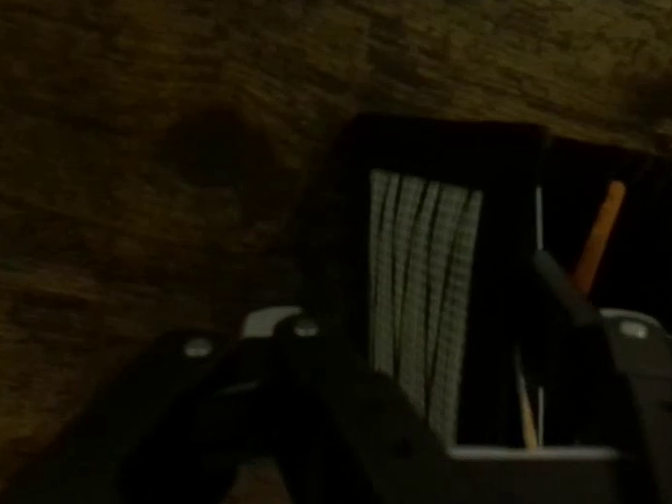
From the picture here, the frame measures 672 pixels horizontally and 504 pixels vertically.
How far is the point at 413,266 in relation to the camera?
0.204 m

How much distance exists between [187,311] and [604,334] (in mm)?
141

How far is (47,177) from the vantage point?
8.38 inches

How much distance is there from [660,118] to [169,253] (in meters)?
0.178

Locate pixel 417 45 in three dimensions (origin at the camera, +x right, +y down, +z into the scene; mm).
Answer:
(26, -67, 233)

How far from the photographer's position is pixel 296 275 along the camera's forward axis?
9.43 inches

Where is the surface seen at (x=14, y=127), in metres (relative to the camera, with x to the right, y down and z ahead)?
(-0.095, -0.037, 0.207)

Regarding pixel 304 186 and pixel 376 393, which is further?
pixel 304 186

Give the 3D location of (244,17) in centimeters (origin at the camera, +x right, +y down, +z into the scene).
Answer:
(-2.8, -7.2, 21.7)

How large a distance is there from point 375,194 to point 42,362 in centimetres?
11.8

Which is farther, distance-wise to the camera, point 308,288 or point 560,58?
point 560,58

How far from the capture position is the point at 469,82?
0.240m

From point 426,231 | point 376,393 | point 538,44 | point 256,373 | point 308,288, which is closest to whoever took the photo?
point 376,393

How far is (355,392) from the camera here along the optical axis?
100 mm

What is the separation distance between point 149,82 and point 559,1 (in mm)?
137

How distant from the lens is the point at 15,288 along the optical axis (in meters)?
0.217

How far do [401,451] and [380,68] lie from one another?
0.544 feet

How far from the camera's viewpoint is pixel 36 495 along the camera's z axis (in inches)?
3.31

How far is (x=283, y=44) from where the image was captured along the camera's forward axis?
22.2cm

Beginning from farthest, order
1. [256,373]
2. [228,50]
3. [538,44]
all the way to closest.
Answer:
[538,44]
[228,50]
[256,373]

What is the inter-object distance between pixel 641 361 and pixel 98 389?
17.2 centimetres

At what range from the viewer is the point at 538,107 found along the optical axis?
24.8 centimetres

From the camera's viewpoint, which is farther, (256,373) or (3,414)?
(3,414)
